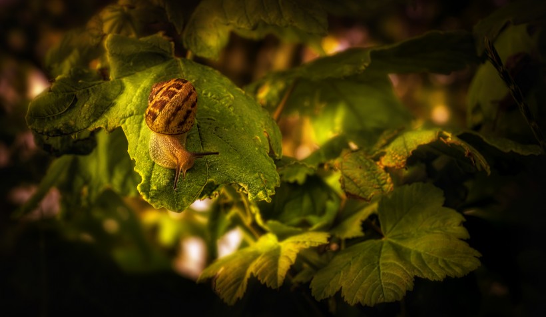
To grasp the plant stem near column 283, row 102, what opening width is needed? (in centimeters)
approximately 0.4 cm
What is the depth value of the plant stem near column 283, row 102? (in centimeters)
approximately 37.2 cm
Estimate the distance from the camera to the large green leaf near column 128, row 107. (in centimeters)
approximately 29.2 cm
